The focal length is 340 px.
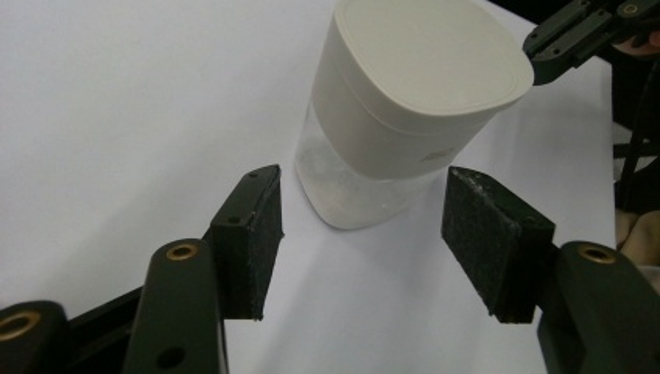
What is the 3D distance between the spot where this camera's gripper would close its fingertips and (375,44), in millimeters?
67

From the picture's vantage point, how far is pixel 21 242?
0.173 metres

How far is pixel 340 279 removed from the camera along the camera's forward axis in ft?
0.662

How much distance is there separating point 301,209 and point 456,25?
13.4cm

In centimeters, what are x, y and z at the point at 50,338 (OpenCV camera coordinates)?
(-4.3, 2.3, 5.2)

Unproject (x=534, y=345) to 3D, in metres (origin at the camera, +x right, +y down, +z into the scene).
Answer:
(0.129, 0.099, 0.211)

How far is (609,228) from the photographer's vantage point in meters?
0.274

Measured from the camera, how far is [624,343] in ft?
0.159

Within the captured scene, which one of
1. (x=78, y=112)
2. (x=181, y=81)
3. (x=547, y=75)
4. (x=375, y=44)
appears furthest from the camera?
(x=181, y=81)

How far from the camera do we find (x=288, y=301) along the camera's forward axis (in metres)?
0.189

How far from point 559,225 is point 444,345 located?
0.144m

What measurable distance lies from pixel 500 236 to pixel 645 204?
505 mm

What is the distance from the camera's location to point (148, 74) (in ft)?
0.793

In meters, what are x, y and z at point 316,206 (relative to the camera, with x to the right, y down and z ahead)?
(-0.008, 0.012, 0.216)

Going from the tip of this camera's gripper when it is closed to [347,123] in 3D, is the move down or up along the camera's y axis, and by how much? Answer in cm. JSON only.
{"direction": "up", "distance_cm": 3.2}

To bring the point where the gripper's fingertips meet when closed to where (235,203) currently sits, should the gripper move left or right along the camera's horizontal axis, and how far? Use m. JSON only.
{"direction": "left", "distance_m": 0.033}

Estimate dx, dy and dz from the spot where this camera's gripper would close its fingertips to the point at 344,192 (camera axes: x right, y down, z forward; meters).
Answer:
(-0.001, 0.001, 0.090)

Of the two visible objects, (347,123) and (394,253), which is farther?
(394,253)

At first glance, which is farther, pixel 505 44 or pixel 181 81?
pixel 181 81

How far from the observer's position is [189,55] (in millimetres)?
258

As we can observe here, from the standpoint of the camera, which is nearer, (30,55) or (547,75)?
(547,75)

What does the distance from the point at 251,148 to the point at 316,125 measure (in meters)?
0.068

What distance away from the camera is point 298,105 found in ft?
0.850

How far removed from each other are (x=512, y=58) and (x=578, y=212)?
18.6 cm

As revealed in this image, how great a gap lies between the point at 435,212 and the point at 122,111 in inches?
8.81

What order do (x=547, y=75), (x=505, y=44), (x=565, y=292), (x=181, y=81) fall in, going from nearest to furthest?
(x=565, y=292) → (x=505, y=44) → (x=547, y=75) → (x=181, y=81)

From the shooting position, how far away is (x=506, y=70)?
0.489ft
